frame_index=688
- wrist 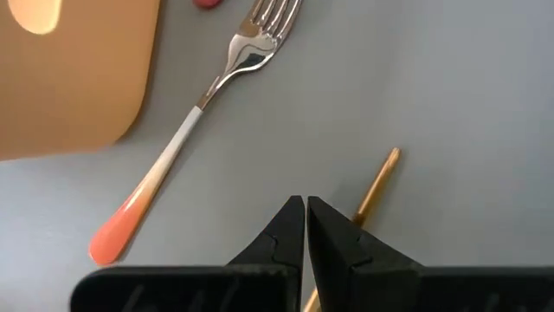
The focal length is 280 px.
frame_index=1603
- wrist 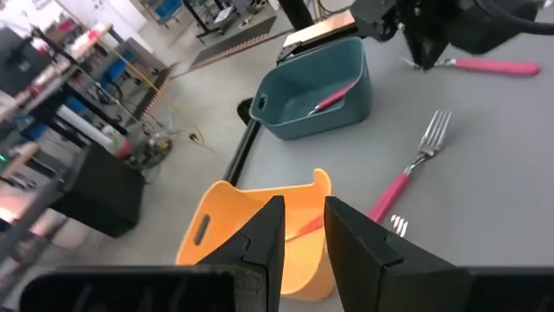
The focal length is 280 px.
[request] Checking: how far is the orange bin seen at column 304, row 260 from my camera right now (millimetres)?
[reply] 353 mm
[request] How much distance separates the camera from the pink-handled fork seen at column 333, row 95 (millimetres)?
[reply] 515 mm
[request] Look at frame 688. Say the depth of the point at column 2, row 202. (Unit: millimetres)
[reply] 161 mm
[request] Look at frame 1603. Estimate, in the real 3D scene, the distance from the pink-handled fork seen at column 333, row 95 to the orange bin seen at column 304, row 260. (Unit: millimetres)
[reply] 299 mm
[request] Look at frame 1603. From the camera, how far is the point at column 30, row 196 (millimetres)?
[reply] 3061 mm
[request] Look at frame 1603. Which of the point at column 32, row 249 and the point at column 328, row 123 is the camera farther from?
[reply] the point at column 32, row 249
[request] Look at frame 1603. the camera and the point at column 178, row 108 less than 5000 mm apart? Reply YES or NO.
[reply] YES
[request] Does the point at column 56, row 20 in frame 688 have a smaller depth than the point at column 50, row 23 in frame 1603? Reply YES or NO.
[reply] YES
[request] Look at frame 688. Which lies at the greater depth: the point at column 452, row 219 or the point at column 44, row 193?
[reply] the point at column 44, row 193
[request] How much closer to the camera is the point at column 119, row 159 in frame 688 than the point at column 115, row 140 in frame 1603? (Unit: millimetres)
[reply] 3041 mm
